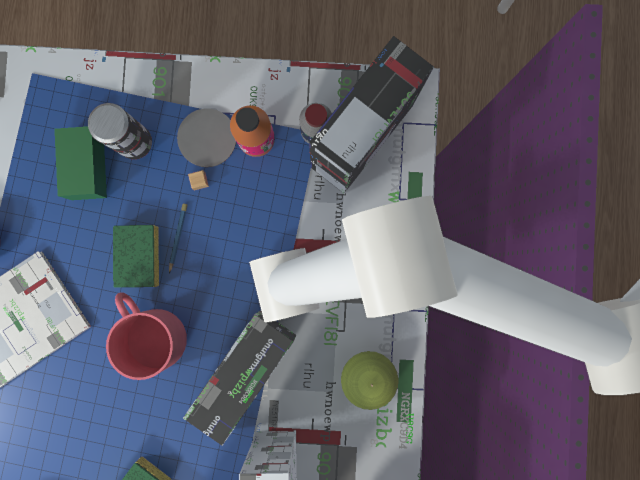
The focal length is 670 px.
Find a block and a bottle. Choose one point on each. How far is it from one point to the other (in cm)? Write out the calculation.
Block: pixel (79, 164), depth ≈ 95.6 cm
Bottle: pixel (252, 130), depth ≈ 89.2 cm
Gap across the image ≈ 25.5 cm
Depth gap = 95.6 - 89.2 = 6.4 cm
Total distance = √(gap across the image² + depth gap²) = √(25.5² + 6.4²) = 26.3 cm
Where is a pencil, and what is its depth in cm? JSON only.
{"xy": [177, 236], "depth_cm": 99.8}
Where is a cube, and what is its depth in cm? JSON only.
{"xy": [198, 180], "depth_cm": 98.7}
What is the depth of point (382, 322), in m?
1.00
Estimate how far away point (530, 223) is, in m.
0.95
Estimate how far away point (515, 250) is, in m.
1.01
